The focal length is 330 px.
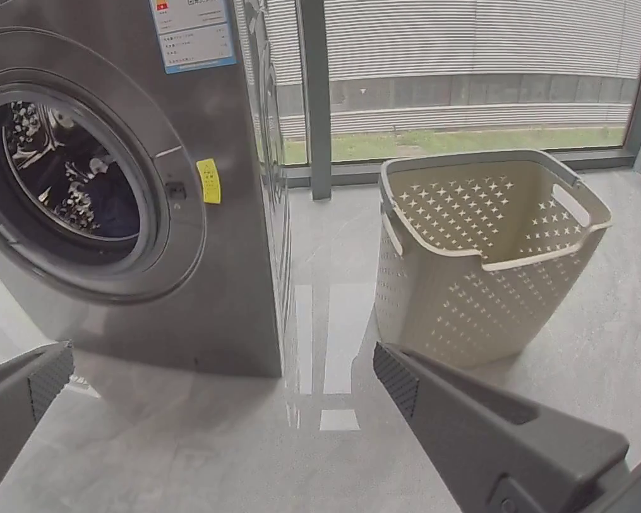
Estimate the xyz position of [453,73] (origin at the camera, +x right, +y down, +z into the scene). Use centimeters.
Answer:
(46.2, -55.3, 96.5)

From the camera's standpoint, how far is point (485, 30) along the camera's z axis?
0.868 metres

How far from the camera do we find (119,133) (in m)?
0.288

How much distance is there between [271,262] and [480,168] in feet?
1.590

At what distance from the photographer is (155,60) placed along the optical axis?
0.232m

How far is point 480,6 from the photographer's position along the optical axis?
2.658 ft

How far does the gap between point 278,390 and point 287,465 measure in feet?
0.496

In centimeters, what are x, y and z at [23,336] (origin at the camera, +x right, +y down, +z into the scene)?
(-76.0, 26.7, 65.2)

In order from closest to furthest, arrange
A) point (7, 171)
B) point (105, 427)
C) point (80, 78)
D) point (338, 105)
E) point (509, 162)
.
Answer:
point (80, 78) → point (7, 171) → point (105, 427) → point (509, 162) → point (338, 105)

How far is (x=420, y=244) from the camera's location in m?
0.453

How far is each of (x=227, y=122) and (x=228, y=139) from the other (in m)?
0.018

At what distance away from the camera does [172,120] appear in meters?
0.277

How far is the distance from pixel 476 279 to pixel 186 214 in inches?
16.23

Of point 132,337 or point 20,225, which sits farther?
point 132,337

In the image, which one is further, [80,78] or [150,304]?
[150,304]

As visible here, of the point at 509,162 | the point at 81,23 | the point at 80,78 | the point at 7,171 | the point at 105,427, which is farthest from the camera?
the point at 509,162

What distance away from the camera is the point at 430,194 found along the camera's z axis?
67.1 cm

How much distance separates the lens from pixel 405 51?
89.9 centimetres

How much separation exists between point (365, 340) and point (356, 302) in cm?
10.8

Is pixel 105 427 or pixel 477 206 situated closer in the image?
pixel 105 427

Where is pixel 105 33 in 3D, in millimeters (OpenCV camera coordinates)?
(-185, -198, 205)

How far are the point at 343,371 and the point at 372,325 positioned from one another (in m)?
0.131

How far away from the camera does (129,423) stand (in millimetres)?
569
